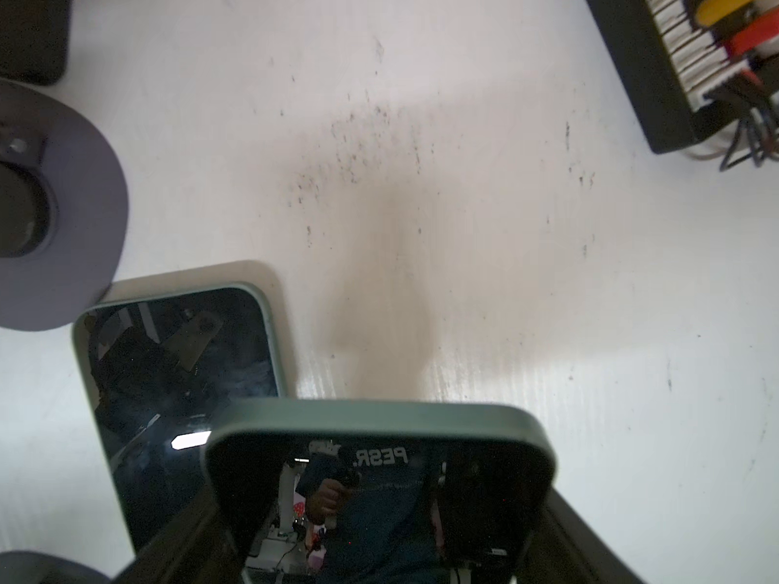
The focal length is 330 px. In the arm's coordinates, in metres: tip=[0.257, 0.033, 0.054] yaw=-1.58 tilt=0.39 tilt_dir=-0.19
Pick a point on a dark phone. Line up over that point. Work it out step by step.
Dark phone: at (183, 363)
Where the gripper would land: (368, 402)
Error right in the image ≈ -0.074 m
Error up in the image ≈ 0.017 m
Image right, in the arm's axes = (cos(yaw), sin(yaw)) = (cos(-1.58), sin(-1.58)) = (-0.009, -1.000)
Image up, in the arm's axes = (-sin(yaw), cos(yaw)) = (1.000, -0.009)
Move = error right · image right + error up · image up = -0.074 · (-0.009, -1.000) + 0.017 · (1.000, -0.009) = (0.018, 0.074) m
Goal = tip + move = (0.257, 0.033) + (0.018, 0.074) = (0.275, 0.107) m
Distance to move = √(0.018² + 0.074²) = 0.076 m
Lined up already (within 0.02 m)? 0.076 ≥ 0.02, so no
